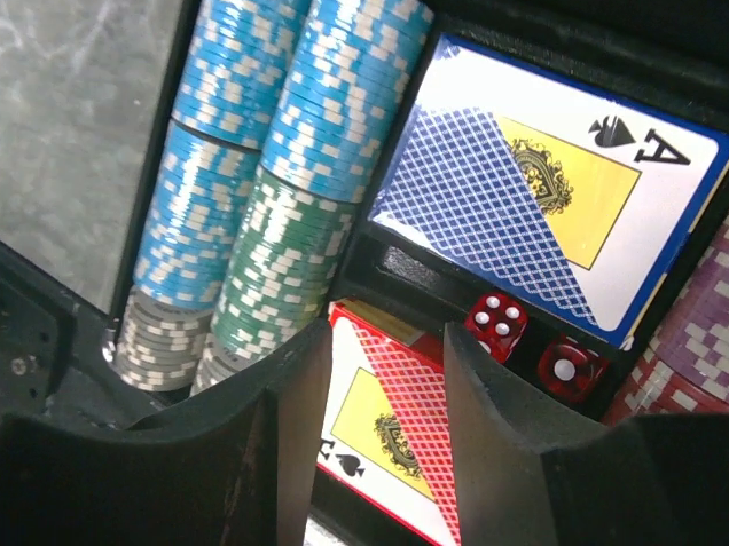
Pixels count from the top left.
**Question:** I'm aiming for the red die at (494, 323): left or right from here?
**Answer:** right

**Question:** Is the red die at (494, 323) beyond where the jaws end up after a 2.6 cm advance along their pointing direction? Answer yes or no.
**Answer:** no

